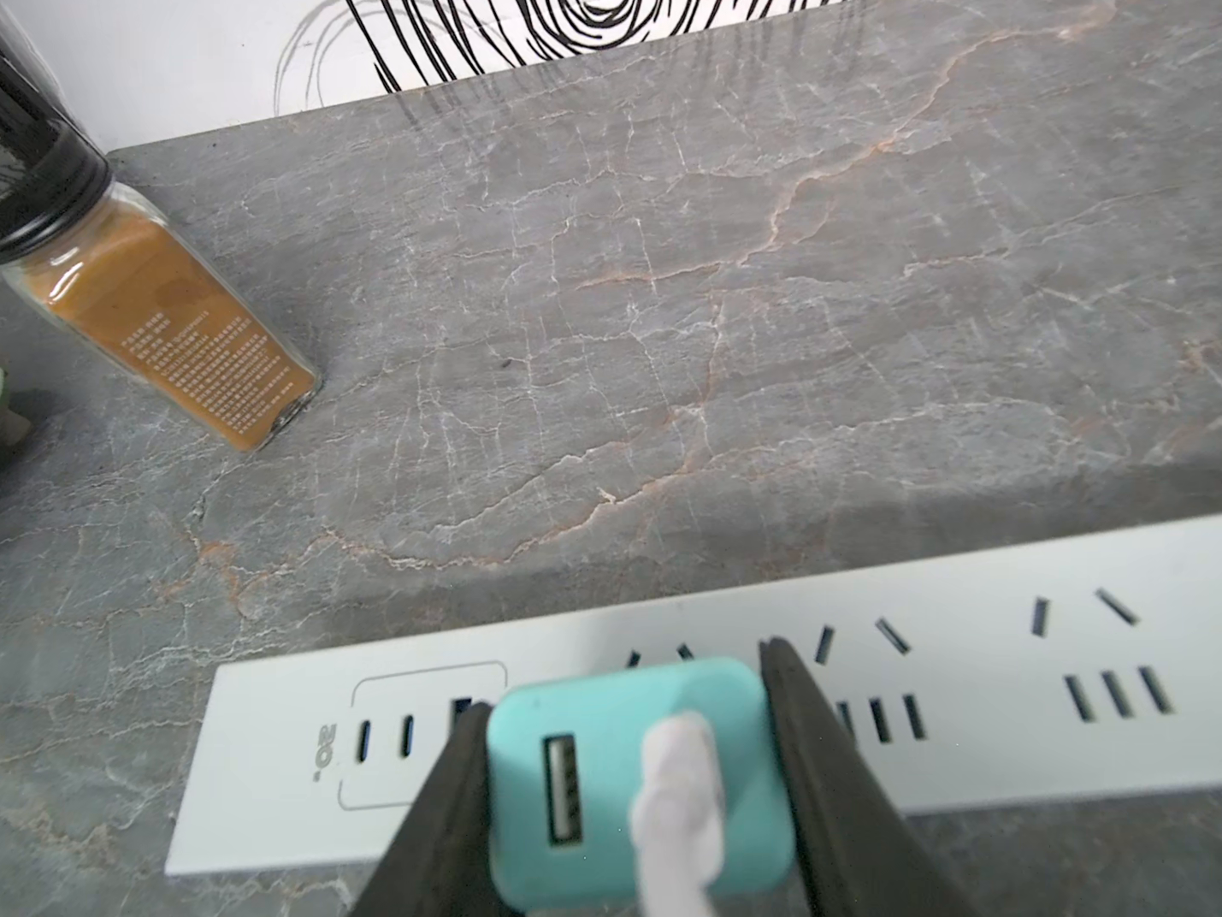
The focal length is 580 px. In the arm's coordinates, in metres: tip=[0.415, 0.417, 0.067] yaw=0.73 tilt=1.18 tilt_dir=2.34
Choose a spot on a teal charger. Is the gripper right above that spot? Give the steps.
Teal charger: pixel (595, 865)
Going straight down, the gripper lands at: (626, 763)
Gap right in the image ≈ -0.002 m
Gap up in the image ≈ -0.016 m
Image right, in the arm's axes = (cos(yaw), sin(yaw)) = (cos(0.73), sin(0.73)) = (0.745, 0.667)
Image up, in the arm's axes = (-sin(yaw), cos(yaw)) = (-0.667, 0.745)
Move = gap right × image right + gap up × image up = -0.002 × (0.745, 0.667) + (-0.016) × (-0.667, 0.745) = (0.009, -0.013) m
Target = tip + move = (0.415, 0.417) + (0.009, -0.013) = (0.424, 0.404) m
Distance to move = √(0.009² + (-0.013)²) = 0.016 m
Lined up (within 0.02 m)? 0.016 < 0.02, so yes
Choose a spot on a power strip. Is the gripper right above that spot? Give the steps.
Power strip: pixel (1057, 677)
Going straight down, the gripper lands at: (626, 763)
Gap right in the image ≈ 0.087 m
Gap up in the image ≈ 0.019 m
Image right, in the arm's axes = (cos(yaw), sin(yaw)) = (cos(0.73), sin(0.73)) = (0.745, 0.667)
Image up, in the arm's axes = (-sin(yaw), cos(yaw)) = (-0.667, 0.745)
Move = gap right × image right + gap up × image up = 0.087 × (0.745, 0.667) + 0.019 × (-0.667, 0.745) = (0.052, 0.072) m
Target = tip + move = (0.415, 0.417) + (0.052, 0.072) = (0.467, 0.489) m
Distance to move = √(0.052² + 0.072²) = 0.089 m
Lined up (within 0.02 m)? 0.089 ≥ 0.02, so no
